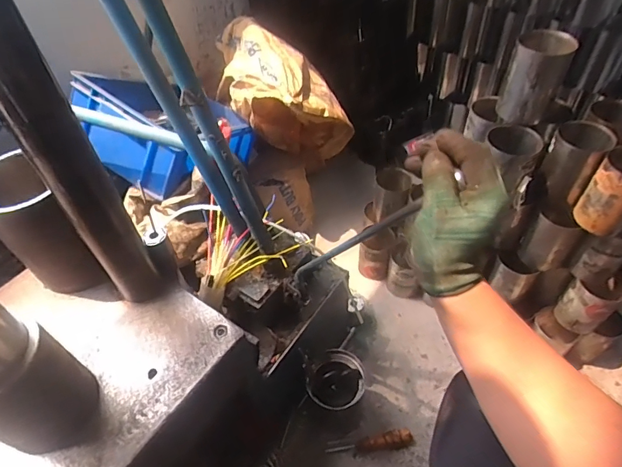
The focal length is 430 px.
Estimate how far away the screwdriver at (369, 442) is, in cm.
89.7
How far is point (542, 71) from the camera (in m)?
0.724
